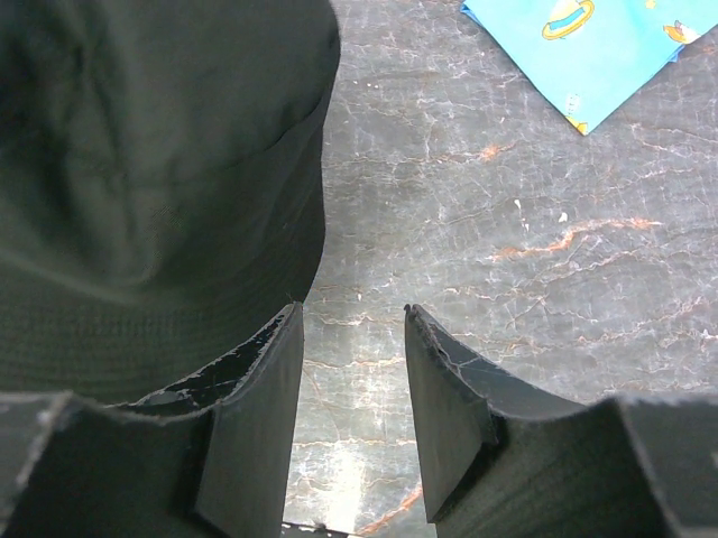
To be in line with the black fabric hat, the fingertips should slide 7 centimetres left.
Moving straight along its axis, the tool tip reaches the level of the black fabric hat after 5 centimetres.
